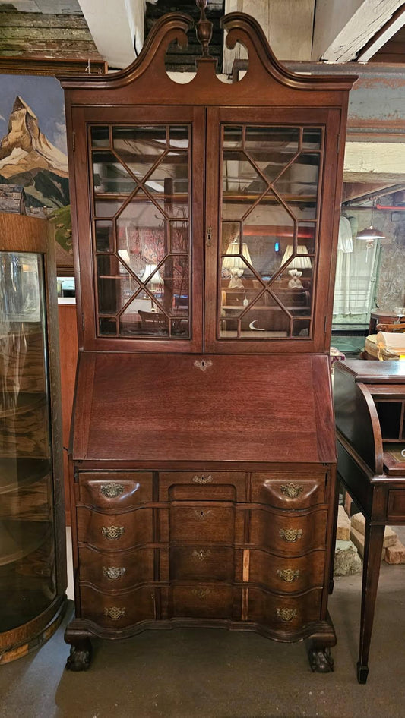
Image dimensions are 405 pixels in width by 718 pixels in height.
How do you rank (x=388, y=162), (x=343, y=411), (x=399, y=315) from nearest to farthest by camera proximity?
(x=343, y=411) → (x=388, y=162) → (x=399, y=315)

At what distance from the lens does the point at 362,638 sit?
5.44 feet

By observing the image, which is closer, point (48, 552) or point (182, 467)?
point (182, 467)

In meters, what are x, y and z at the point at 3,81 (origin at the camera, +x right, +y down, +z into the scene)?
(-1.04, -1.45, 2.25)

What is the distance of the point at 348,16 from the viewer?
160 centimetres

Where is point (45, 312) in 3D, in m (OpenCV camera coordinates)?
(-0.66, -0.20, 1.83)

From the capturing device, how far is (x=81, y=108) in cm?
155

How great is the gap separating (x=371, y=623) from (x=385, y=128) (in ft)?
7.42

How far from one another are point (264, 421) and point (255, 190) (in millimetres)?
881

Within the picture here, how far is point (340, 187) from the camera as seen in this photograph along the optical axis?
160 cm

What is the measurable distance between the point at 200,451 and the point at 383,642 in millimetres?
1221

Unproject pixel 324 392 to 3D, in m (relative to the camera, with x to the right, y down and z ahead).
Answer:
(0.48, 0.13, 1.69)

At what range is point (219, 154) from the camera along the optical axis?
1.56 meters

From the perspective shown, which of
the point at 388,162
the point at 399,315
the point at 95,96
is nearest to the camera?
the point at 95,96

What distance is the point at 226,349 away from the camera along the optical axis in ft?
5.58

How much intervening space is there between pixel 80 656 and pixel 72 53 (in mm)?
2812

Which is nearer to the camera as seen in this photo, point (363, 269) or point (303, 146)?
point (303, 146)

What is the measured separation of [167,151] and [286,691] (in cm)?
209

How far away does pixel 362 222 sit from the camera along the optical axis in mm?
8492

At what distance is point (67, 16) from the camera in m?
2.15

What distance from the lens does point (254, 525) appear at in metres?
1.67

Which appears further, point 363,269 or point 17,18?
point 363,269

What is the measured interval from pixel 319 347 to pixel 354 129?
127 cm
